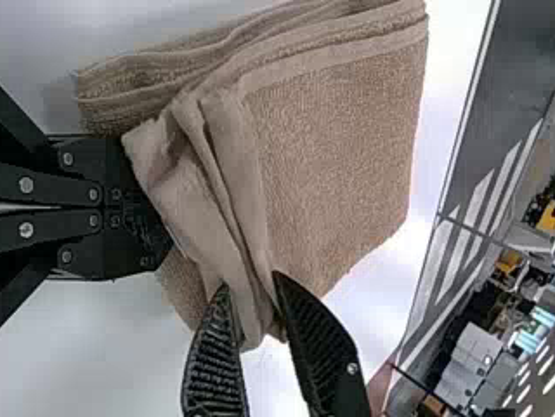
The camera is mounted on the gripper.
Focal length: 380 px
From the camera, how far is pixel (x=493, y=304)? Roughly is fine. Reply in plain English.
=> 8.0m, roughly.
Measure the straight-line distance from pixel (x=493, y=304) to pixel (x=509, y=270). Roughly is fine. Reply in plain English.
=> About 0.9m apart.
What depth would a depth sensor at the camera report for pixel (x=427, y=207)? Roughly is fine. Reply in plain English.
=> 0.5m from the camera.
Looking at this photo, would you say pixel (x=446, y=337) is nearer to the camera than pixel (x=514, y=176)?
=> Nope.
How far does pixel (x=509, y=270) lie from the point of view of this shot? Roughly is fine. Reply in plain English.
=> 8.1m or so.
